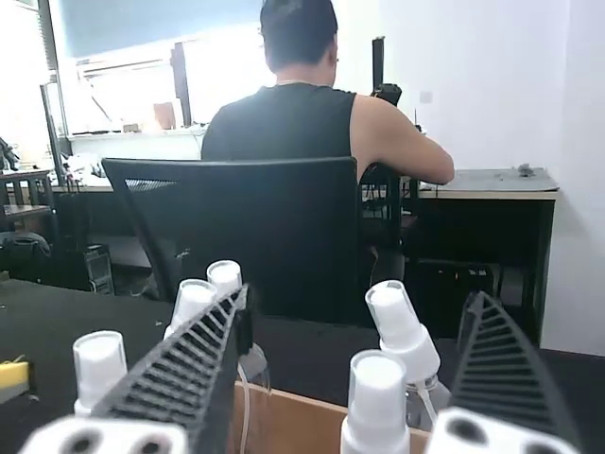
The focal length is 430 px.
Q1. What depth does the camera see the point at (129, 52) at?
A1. The camera is 2404 mm from the point at (129, 52).

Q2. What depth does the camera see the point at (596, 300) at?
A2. The camera is 1426 mm from the point at (596, 300).

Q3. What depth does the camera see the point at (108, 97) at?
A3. The camera is 2548 mm from the point at (108, 97).

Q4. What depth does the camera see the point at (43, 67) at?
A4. The camera is 2622 mm from the point at (43, 67).

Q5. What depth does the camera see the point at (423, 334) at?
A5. The camera is 200 mm from the point at (423, 334).

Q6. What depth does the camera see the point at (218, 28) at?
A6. The camera is 2149 mm from the point at (218, 28).

